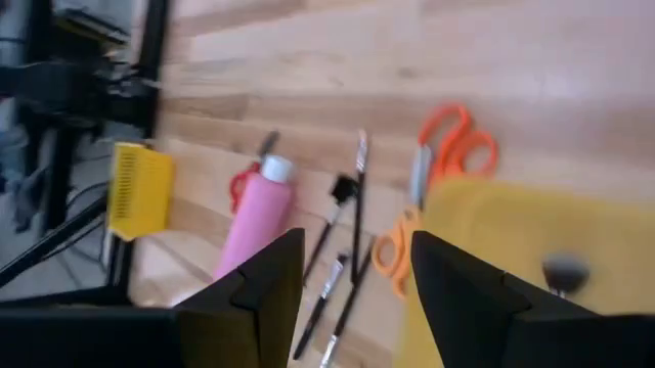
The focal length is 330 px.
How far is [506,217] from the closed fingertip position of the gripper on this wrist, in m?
0.171

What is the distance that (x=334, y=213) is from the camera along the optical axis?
0.335 metres

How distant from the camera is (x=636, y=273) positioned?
0.189m

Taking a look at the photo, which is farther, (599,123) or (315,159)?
(315,159)

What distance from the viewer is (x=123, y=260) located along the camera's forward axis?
651 mm

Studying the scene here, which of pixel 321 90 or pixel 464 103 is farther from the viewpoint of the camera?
pixel 321 90

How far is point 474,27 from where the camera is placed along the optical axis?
0.258 metres

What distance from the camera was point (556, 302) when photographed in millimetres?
62

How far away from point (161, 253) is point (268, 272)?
58.8 centimetres

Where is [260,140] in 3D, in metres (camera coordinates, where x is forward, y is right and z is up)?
(0.419, -0.086, 0.058)

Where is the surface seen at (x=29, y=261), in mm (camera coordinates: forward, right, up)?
(532, -484, -121)

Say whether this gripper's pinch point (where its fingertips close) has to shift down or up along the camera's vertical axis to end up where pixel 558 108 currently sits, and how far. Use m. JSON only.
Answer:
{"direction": "up", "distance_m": 0.070}

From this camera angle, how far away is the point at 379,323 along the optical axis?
0.296 metres

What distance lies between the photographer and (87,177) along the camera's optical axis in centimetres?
96.7

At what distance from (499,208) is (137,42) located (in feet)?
2.427

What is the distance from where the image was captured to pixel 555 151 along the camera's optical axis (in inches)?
8.61

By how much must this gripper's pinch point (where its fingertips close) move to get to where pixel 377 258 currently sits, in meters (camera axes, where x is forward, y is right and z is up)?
(0.190, 0.033, -0.046)

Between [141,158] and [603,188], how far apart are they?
573 mm

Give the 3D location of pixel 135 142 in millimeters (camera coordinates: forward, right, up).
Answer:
(636, -372, 84)

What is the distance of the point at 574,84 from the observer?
21.4 centimetres

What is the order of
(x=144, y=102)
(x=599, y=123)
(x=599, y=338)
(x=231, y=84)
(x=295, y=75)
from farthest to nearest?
(x=144, y=102) > (x=231, y=84) > (x=295, y=75) > (x=599, y=123) > (x=599, y=338)

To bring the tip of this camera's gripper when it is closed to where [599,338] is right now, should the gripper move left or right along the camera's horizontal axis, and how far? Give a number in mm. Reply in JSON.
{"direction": "right", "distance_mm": 23}

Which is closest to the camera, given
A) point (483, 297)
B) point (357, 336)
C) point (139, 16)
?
point (483, 297)

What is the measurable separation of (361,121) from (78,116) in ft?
1.624

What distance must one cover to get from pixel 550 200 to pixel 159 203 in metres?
0.545

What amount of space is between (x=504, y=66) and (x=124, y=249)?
70.2cm

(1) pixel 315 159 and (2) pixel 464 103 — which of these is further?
(1) pixel 315 159
